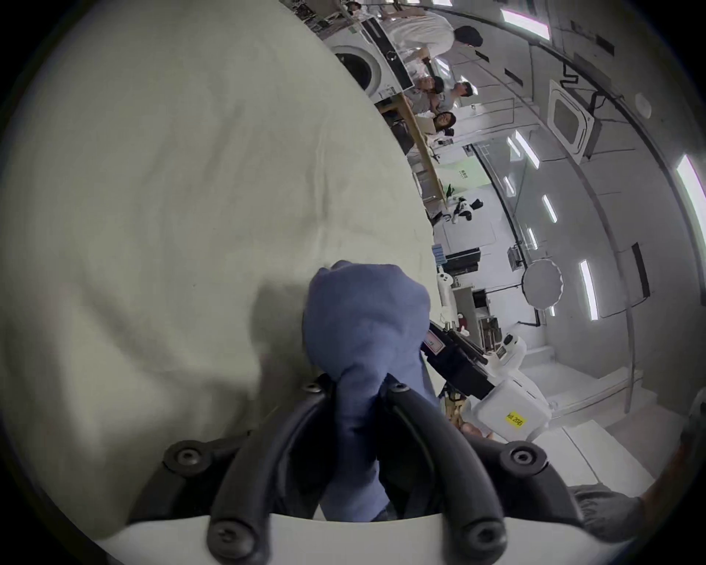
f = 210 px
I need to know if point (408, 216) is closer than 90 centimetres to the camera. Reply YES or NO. YES
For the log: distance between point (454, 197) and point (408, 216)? Straight line: 419 centimetres.
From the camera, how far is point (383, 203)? I'd say 32 centimetres.
